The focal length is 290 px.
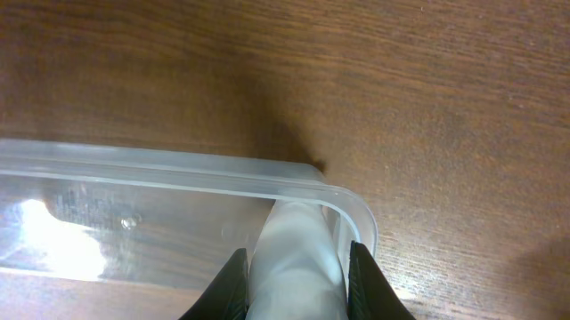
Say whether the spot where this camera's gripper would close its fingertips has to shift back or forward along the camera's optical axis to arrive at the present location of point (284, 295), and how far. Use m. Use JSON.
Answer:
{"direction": "back", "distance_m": 0.022}

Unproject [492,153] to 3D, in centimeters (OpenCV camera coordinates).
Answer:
(14.6, -0.4, 19.9)

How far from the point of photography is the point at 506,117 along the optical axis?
0.194 m

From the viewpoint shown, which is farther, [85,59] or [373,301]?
[85,59]

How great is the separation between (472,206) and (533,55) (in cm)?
10.7

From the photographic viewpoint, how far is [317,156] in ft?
0.681

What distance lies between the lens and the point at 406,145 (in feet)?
0.663

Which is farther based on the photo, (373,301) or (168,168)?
(168,168)

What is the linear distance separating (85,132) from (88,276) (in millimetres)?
120

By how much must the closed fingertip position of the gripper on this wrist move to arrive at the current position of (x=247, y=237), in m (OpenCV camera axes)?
(-0.027, 0.025, 0.125)

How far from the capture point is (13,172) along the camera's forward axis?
0.730 feet

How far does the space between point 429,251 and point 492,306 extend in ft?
0.221

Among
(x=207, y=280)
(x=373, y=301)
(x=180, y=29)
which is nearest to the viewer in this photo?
(x=373, y=301)

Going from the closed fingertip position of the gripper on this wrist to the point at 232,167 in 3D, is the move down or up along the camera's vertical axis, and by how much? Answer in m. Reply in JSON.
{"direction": "up", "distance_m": 0.029}

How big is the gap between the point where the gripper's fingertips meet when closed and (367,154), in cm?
13.1

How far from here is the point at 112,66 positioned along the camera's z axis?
0.677ft

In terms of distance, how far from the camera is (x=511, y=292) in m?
0.216

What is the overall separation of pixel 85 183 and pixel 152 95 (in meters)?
0.088

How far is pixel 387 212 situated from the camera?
8.32 inches

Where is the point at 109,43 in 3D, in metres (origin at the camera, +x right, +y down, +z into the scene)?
(-0.123, -0.083, 0.204)

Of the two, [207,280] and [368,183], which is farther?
[207,280]

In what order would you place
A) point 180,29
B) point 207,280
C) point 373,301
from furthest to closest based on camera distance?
point 207,280, point 180,29, point 373,301

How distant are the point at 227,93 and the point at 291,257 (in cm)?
14.8

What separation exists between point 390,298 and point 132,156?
205 millimetres

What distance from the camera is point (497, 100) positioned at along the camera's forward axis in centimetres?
19.3

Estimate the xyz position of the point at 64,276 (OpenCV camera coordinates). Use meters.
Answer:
(-0.182, 0.098, 0.238)

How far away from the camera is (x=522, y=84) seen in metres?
0.190
